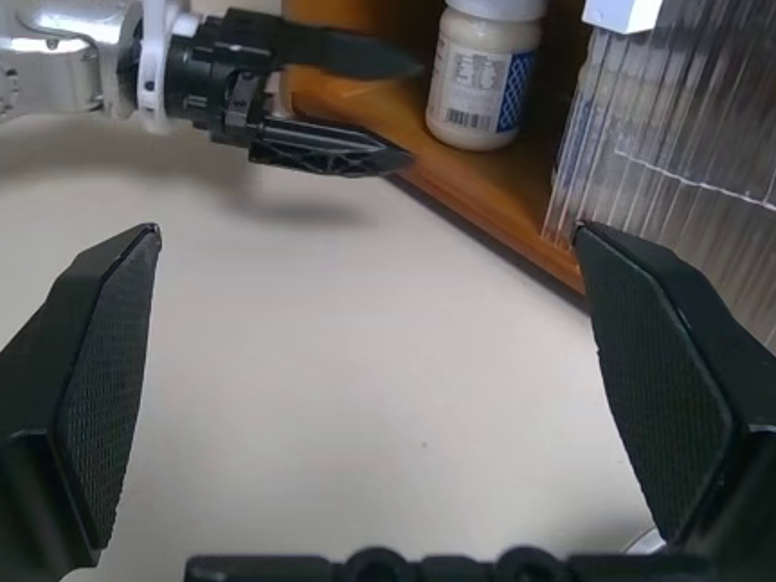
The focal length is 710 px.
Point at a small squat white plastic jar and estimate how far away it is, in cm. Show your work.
Position in the image: (490, 22)
Opposite edges: (438, 49), (531, 68)
Size in pixels = sqrt((531 - 438)^2 + (68 - 49)^2) = 95 px
Real size: about 5.0 cm
Depth = focal length * real size / size in pixels = 710 * 5.0 / 95 = 37.4 cm
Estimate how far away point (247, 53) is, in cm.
31.3
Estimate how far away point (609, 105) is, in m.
0.304
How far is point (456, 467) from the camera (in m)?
0.272
